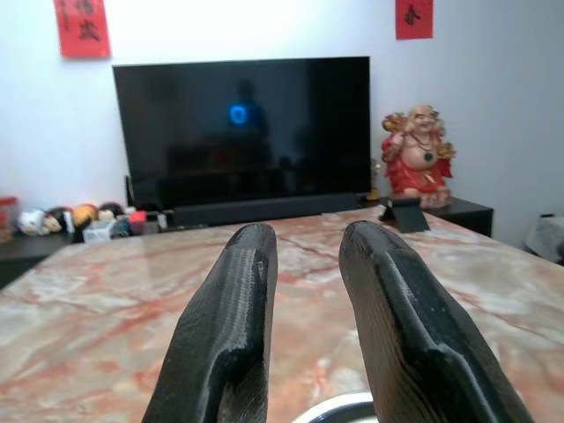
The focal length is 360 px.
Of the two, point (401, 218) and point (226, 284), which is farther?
point (401, 218)

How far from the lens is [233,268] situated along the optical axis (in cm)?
7.3

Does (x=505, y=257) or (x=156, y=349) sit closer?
(x=156, y=349)

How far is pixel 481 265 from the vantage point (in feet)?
1.817

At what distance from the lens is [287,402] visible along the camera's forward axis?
0.306 metres

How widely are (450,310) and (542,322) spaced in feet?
1.421

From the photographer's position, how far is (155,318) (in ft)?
1.526

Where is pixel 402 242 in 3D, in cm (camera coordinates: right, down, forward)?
(2.6, 0.7, 8.1)

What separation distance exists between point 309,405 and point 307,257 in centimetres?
34.5

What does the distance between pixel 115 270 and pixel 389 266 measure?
675 mm

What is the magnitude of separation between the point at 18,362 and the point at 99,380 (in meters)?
0.117

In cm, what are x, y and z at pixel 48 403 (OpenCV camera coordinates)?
(-21.8, 17.6, 32.8)

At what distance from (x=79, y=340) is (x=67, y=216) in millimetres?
1300

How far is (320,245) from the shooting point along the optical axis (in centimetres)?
69.9

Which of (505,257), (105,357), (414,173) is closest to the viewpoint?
(105,357)

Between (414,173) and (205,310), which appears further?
(414,173)

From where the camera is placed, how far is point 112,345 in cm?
41.2

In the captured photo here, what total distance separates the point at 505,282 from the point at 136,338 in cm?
48.9

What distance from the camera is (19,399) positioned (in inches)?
13.23

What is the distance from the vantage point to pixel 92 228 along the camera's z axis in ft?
4.273

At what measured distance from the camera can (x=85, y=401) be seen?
1.074 ft

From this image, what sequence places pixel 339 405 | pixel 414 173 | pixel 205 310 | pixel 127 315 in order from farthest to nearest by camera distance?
pixel 414 173 → pixel 127 315 → pixel 339 405 → pixel 205 310

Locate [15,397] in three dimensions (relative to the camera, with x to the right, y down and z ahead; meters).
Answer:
(-0.255, 0.176, 0.339)
